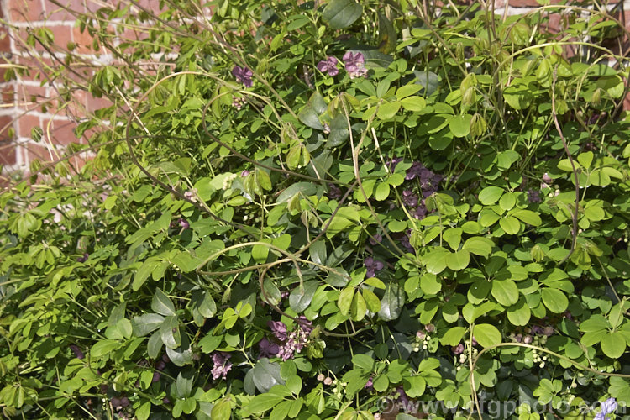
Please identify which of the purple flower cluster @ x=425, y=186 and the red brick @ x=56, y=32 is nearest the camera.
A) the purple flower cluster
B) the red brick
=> A
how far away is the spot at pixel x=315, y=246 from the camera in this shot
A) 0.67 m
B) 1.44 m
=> B
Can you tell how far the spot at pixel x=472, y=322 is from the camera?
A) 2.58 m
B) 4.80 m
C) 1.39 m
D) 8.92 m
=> C
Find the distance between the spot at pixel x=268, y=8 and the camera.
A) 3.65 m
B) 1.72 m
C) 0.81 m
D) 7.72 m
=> B
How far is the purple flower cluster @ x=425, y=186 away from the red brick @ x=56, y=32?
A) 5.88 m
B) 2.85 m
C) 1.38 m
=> C
